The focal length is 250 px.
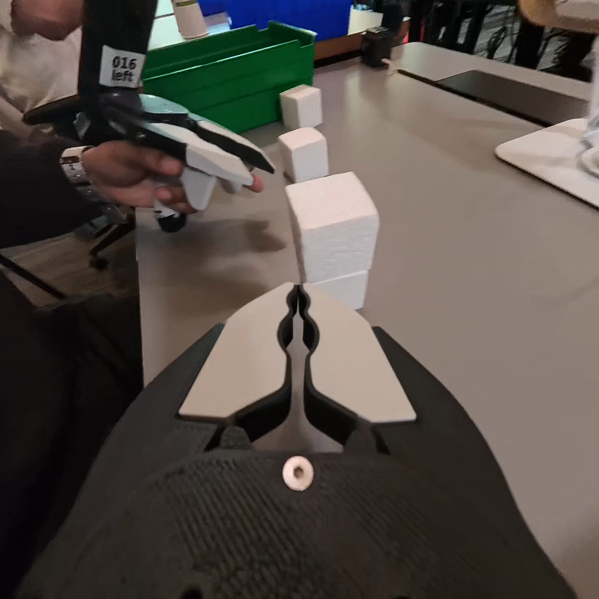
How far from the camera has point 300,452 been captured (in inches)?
6.52

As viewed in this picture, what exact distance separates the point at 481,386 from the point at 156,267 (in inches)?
12.70

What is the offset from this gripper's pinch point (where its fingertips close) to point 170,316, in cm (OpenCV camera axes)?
(-12.4, 2.3, 9.6)

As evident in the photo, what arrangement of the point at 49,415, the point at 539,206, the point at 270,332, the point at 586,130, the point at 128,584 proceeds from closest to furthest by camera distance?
the point at 128,584 < the point at 270,332 < the point at 49,415 < the point at 539,206 < the point at 586,130

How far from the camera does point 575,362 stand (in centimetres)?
17.8

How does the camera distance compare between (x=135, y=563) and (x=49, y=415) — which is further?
(x=49, y=415)

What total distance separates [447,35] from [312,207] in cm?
265.2

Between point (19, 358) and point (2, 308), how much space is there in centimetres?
5.0

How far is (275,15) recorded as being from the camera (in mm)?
571

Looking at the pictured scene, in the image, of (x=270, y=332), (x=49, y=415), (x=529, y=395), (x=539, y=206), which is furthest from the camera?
(x=539, y=206)

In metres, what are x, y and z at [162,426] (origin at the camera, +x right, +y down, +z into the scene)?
(-0.034, 0.031, 0.062)

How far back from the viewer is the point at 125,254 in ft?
4.558

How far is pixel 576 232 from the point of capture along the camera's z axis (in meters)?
0.245

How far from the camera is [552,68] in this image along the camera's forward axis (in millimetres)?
1332

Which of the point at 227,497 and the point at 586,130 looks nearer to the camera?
the point at 227,497

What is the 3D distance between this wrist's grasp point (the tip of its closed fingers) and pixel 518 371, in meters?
0.170

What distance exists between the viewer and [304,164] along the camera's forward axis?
32.5 cm

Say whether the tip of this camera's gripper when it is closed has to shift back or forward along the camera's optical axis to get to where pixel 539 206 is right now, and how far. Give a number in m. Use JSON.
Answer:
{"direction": "forward", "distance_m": 0.125}

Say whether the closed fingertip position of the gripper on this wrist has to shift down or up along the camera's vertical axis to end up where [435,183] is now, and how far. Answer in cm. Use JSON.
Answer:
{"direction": "up", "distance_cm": 13.8}

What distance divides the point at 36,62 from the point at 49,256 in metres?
1.109

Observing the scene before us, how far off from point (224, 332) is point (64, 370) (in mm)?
287

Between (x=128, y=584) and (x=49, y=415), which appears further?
(x=49, y=415)

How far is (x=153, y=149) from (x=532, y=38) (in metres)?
2.606

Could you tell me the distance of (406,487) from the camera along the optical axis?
4.9cm

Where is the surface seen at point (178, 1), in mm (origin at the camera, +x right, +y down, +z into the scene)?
(-377, -933, 786)

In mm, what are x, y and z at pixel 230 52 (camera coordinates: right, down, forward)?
(-142, -508, 516)

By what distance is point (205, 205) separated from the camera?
24.1 centimetres
